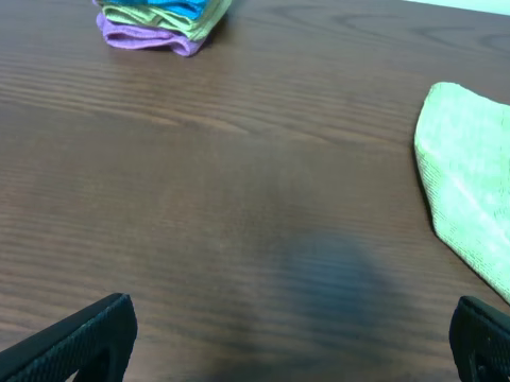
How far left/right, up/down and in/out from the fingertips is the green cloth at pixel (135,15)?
Travel 15.5 cm left, 8.0 cm up and 31.2 cm forward.

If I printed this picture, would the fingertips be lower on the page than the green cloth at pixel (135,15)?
Yes.

